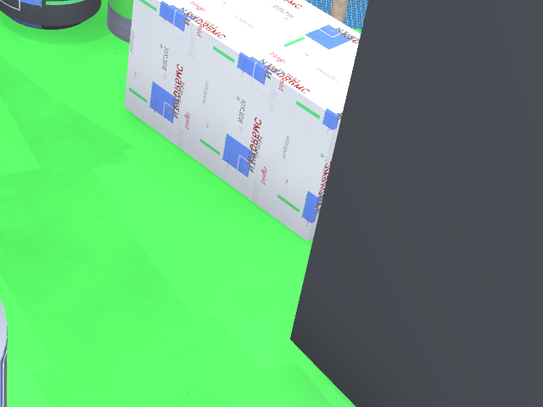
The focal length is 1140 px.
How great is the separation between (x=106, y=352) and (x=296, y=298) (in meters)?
0.088

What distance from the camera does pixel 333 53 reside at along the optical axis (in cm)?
51.9

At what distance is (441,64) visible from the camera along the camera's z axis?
0.358 m

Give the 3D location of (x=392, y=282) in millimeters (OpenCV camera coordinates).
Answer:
(43, 29, 410)

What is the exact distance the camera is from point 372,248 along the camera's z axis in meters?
0.413

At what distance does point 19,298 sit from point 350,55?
18.2 centimetres

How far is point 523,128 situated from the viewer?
338 millimetres

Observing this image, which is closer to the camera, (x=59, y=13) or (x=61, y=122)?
(x=61, y=122)

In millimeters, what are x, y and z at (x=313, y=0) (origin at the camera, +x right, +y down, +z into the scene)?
(89, -430, 2415)

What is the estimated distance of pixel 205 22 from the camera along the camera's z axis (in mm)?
523

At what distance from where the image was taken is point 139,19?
54.8 cm

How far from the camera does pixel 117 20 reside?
631mm

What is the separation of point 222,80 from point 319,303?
0.127 metres

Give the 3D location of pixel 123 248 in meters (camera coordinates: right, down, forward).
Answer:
(-0.065, 0.020, 0.502)

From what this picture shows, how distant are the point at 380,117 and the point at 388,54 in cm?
2.3

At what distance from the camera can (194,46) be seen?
0.527m

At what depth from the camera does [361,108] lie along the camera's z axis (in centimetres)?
39.5

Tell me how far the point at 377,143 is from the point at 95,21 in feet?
0.982

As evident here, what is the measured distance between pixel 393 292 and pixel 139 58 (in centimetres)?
21.1
